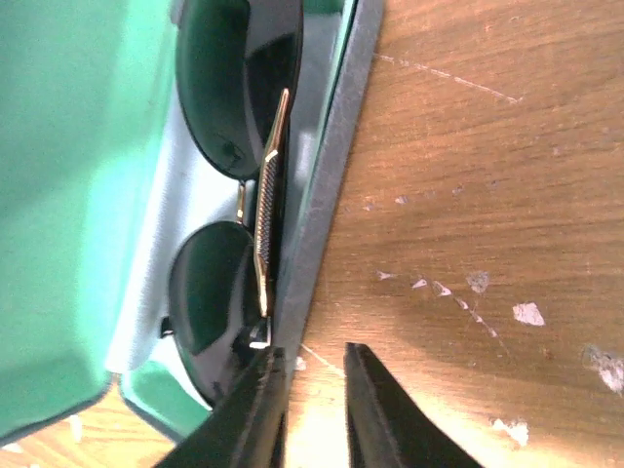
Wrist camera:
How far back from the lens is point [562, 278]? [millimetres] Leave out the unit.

94

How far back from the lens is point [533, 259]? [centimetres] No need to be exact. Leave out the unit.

10

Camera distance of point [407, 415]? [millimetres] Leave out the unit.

61

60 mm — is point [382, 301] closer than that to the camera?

no

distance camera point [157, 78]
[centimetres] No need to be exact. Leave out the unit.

13

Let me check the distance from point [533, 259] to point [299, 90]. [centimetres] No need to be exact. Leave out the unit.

8

